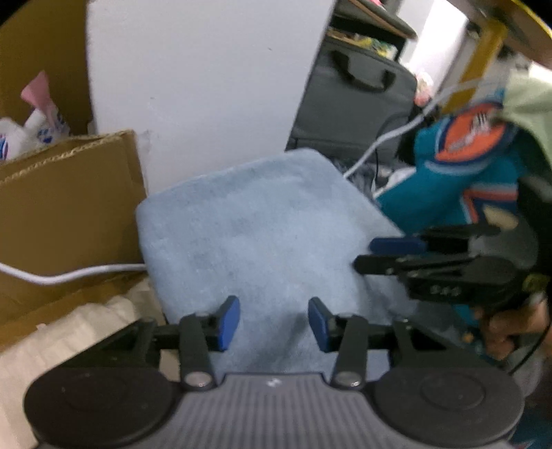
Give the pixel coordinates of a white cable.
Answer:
(69, 276)

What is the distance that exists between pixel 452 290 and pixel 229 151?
0.296 meters

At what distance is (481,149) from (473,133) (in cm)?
2.9

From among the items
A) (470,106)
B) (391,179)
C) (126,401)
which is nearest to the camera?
(126,401)

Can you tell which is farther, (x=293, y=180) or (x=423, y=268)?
(x=293, y=180)

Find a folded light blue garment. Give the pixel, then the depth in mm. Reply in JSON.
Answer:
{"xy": [262, 228], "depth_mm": 219}

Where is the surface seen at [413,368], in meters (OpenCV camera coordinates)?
(0.042, 0.036, 0.063)

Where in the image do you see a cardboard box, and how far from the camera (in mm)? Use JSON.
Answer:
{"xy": [66, 193], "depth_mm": 190}

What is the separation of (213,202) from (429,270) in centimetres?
18.5

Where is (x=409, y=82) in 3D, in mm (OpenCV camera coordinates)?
(370, -451, 523)

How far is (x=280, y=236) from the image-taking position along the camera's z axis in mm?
220

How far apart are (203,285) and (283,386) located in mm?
127

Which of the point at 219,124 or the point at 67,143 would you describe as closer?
the point at 67,143

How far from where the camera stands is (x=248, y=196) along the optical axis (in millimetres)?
233

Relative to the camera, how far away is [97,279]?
0.288 m

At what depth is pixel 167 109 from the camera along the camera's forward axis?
0.220 m

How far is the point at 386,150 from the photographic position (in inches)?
24.62

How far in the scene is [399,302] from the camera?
0.219 meters

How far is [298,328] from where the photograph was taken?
16.7 centimetres

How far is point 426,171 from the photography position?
0.285 m
